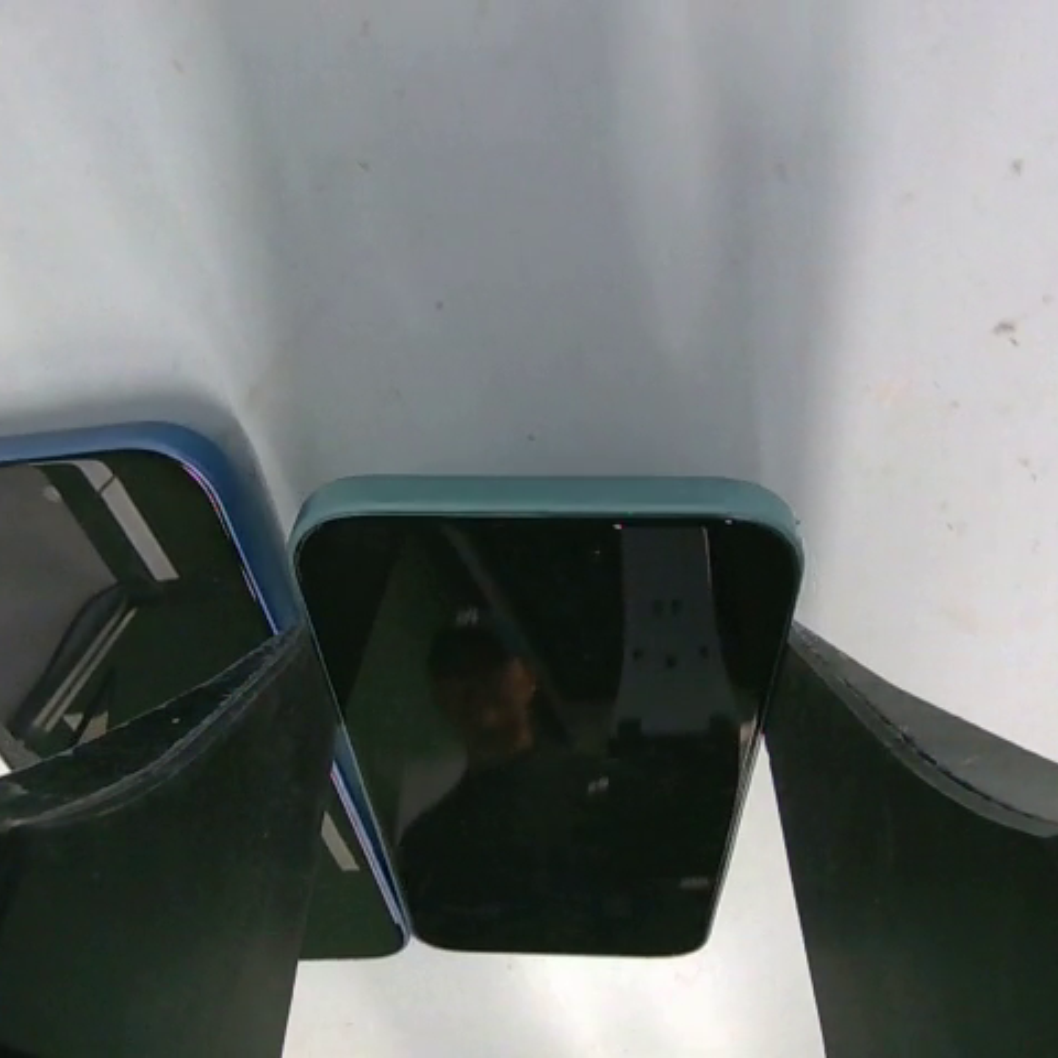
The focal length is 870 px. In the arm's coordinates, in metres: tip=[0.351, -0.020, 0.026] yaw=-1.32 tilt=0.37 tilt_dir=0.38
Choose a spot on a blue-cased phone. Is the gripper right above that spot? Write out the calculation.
Blue-cased phone: at (67, 576)
Spot straight below the gripper: (551, 632)
Offset right in the picture: about -0.087 m
Offset up in the picture: about 0.006 m
Picture right, in the arm's axes = (cos(yaw), sin(yaw)) = (cos(-1.32), sin(-1.32)) = (0.248, -0.969)
Picture up, in the arm's axes = (-sin(yaw), cos(yaw)) = (0.969, 0.248)
Move = offset right * picture right + offset up * picture up = -0.087 * (0.248, -0.969) + 0.006 * (0.969, 0.248) = (-0.016, 0.086) m
Goal = tip + move = (0.351, -0.020) + (-0.016, 0.086) = (0.335, 0.066) m
Length of the move = sqrt((-0.016)^2 + 0.086^2) = 0.087 m
Lined up (within 0.02 m)? 0.087 >= 0.02, so no
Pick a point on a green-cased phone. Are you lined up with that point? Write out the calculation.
Green-cased phone: at (549, 706)
Spot straight below the gripper: (551, 632)
Offset right in the picture: about 0.000 m
Offset up in the picture: about -0.011 m
Picture right, in the arm's axes = (cos(yaw), sin(yaw)) = (cos(-1.32), sin(-1.32)) = (0.248, -0.969)
Picture up, in the arm's axes = (-sin(yaw), cos(yaw)) = (0.969, 0.248)
Move = offset right * picture right + offset up * picture up = 0.000 * (0.248, -0.969) + (-0.011) * (0.969, 0.248) = (-0.011, -0.003) m
Goal = tip + move = (0.351, -0.020) + (-0.011, -0.003) = (0.340, -0.023) m
Length of the move = sqrt((-0.011)^2 + (-0.003)^2) = 0.011 m
Lined up (within 0.02 m)? 0.011 < 0.02, so yes
